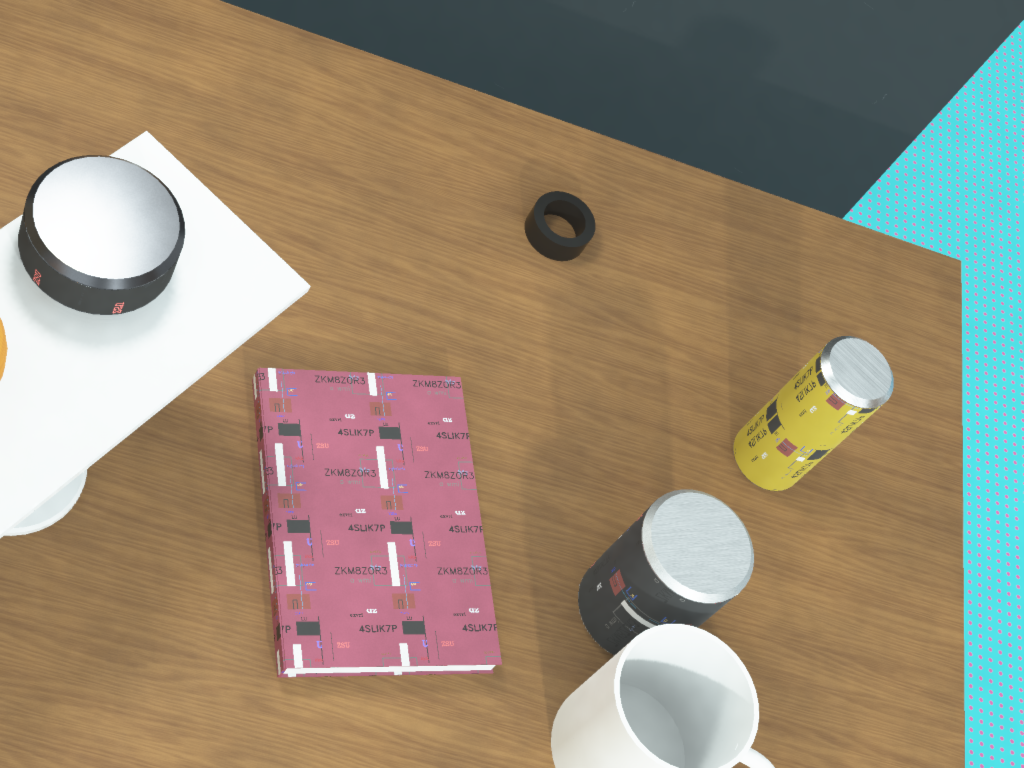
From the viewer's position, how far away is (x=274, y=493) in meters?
1.098

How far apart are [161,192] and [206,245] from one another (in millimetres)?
48

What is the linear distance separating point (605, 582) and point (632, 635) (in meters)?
0.037

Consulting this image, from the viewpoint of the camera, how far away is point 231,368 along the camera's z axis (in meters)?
1.148

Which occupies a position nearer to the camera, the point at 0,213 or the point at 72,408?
the point at 72,408

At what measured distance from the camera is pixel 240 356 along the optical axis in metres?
1.155

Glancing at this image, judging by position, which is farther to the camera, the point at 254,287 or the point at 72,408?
the point at 254,287

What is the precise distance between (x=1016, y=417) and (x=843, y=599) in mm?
1165

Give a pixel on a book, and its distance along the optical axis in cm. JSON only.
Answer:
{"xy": [372, 525], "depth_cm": 111.1}

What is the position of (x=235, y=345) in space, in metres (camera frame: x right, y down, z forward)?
(-0.152, -0.021, 0.988)

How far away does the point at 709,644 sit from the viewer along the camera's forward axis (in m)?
1.065

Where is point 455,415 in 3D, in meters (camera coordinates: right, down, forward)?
(-0.037, 0.021, 1.171)

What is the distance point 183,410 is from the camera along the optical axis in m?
1.122

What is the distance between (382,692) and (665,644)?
0.564 feet

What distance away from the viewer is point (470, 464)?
3.796ft

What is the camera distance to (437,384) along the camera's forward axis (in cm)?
117.7

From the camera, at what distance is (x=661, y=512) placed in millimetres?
1077
